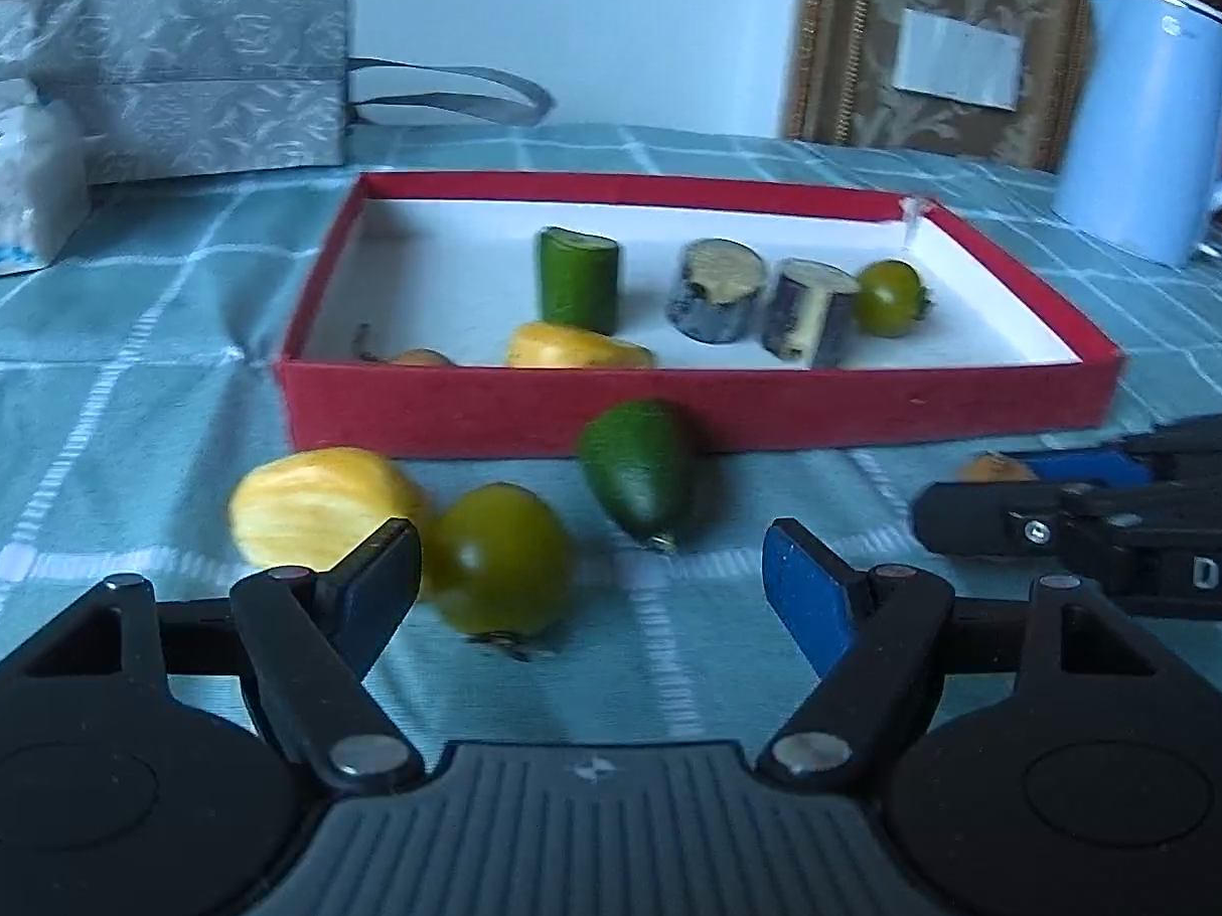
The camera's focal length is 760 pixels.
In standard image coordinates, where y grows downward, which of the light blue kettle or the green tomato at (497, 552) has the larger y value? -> the green tomato
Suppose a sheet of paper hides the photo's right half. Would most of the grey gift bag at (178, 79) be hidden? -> no
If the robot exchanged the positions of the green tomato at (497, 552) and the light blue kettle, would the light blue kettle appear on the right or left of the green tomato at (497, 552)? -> left
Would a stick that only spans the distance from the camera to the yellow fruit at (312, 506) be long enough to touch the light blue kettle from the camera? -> no
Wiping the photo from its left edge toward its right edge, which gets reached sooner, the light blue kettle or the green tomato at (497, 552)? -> the green tomato
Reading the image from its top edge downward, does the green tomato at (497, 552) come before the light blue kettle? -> no
